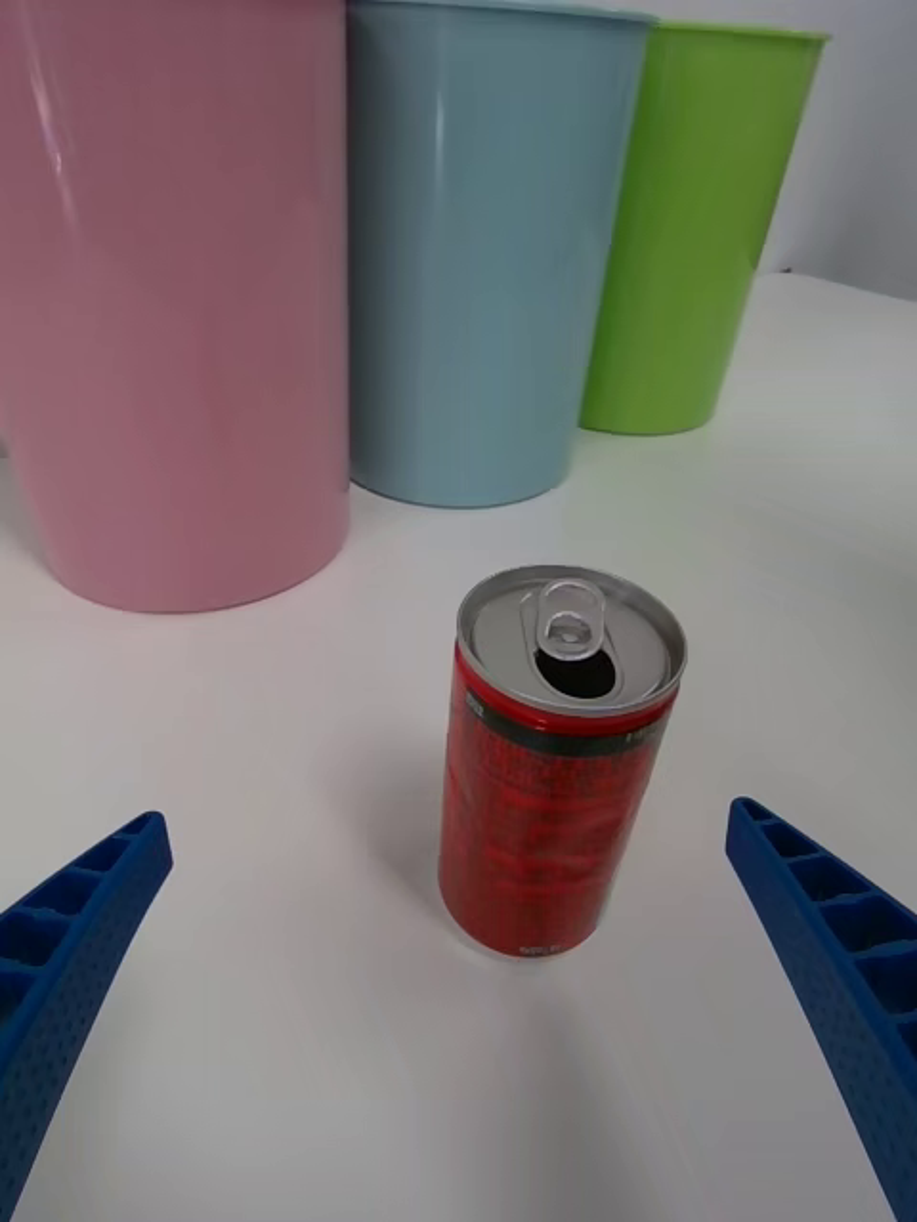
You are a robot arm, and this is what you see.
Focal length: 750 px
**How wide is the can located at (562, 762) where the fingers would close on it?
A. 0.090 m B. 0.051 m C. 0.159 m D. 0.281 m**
B

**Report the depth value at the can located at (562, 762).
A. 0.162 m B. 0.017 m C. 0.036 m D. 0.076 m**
A

